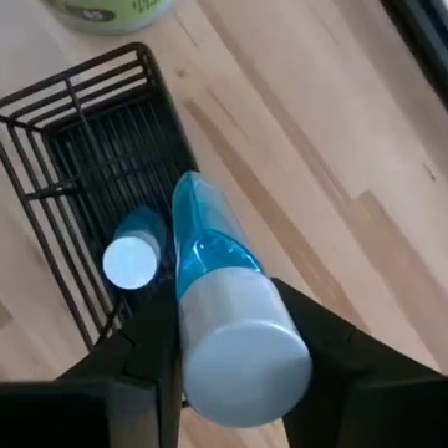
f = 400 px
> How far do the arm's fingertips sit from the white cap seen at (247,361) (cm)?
Estimated at 4.1 cm.
